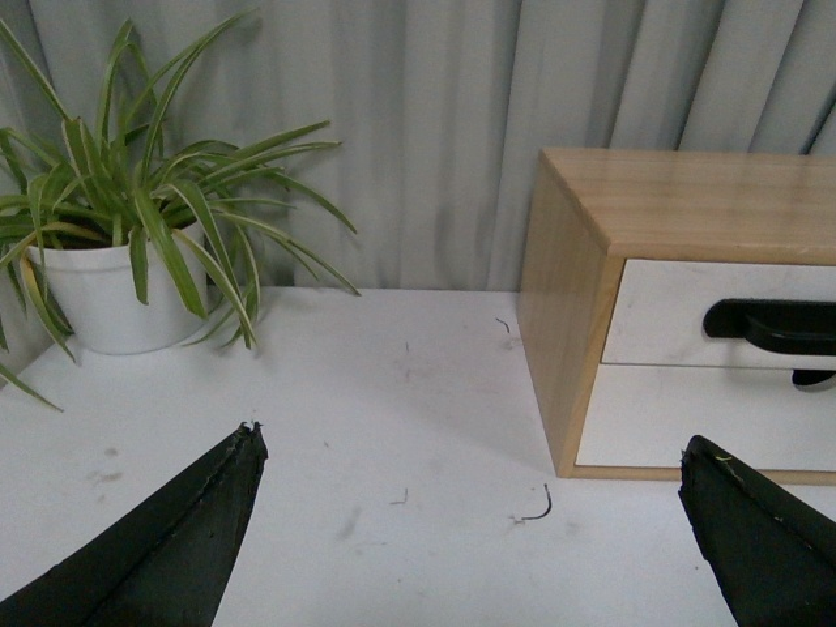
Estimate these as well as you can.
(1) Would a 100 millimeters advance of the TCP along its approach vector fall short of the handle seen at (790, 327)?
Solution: Yes
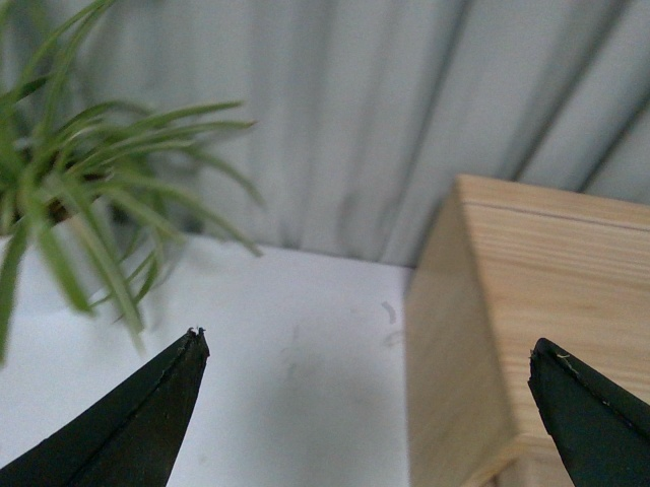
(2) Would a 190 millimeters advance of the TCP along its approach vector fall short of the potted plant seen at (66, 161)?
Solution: Yes
